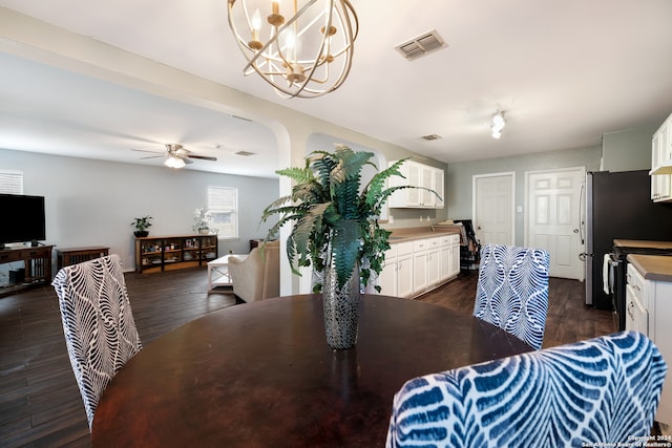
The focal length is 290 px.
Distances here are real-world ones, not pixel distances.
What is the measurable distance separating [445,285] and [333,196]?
4.47 metres

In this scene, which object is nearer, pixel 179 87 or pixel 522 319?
pixel 522 319

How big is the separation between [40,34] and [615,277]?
452 centimetres

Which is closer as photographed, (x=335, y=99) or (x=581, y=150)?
(x=335, y=99)

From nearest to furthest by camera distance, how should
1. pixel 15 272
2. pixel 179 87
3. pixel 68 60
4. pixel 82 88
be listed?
pixel 68 60 < pixel 179 87 < pixel 82 88 < pixel 15 272

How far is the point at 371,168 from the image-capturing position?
21.5 ft

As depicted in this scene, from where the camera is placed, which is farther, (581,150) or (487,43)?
(581,150)

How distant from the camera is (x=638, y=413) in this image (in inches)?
13.9

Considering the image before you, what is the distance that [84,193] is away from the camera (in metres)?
5.75

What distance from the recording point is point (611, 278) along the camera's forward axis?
254cm

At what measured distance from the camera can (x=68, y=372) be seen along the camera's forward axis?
2227 millimetres

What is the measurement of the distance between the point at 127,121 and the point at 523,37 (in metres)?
4.17

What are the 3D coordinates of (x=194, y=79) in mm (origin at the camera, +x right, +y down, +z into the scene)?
(-1145, -1175, 2344)

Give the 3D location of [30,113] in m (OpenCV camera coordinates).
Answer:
(-3.48, -1.26, 3.29)

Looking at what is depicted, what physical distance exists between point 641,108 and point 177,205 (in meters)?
8.20

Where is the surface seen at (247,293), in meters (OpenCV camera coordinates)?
(-1.16, 0.90, 3.77)

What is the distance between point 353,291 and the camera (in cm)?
96

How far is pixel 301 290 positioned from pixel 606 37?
3.16m

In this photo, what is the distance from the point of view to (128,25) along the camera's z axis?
1.76 meters

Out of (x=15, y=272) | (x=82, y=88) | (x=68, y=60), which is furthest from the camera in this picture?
(x=15, y=272)

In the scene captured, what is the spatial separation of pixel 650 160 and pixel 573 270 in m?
2.17

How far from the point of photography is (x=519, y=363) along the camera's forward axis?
0.31 metres

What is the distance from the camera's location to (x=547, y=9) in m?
1.65
